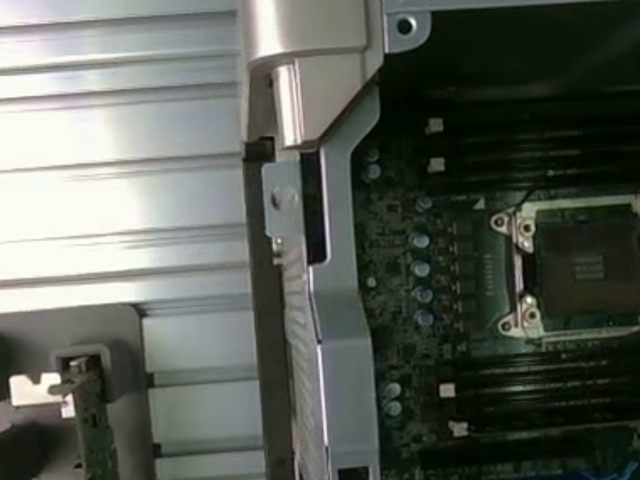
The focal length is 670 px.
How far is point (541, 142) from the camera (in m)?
0.352
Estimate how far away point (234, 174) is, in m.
0.370
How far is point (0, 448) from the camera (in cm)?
31.5
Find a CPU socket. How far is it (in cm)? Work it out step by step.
Pixel: (586, 256)
Edges: (577, 198), (586, 336)
Size in pixels = sqrt((586 - 577)**2 + (336 - 198)**2) = 138 px
Real size ~ 7.4 cm
Distance from the camera = focal length * real size / size in pixels = 670 * 7.4 / 138 = 35.9 cm
